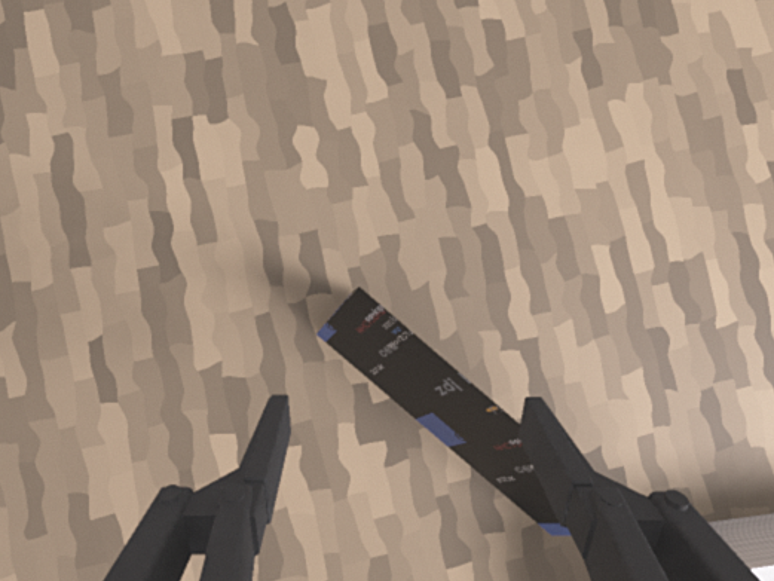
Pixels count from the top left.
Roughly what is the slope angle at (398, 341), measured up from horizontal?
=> 58°.
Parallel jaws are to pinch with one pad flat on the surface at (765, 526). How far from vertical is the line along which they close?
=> 90°.
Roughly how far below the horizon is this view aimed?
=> 82°.
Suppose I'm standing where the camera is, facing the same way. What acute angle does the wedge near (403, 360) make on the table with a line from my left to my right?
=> 40°.
